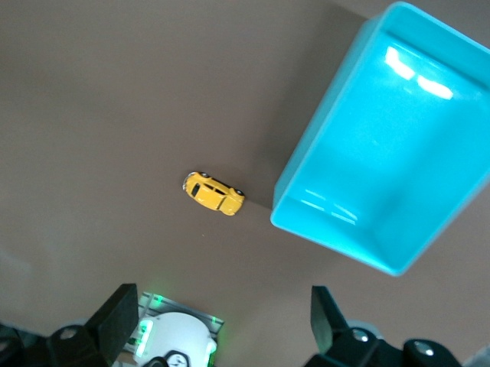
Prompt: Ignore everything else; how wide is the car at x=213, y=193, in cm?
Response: Around 4.9 cm across.

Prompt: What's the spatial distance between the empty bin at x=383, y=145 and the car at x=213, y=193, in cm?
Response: approx 29.6 cm

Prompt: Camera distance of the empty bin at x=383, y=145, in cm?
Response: Roughly 49.5 cm.

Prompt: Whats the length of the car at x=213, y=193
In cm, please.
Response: 11.0 cm, roughly.

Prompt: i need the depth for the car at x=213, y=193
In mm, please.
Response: Somewhere near 505 mm.

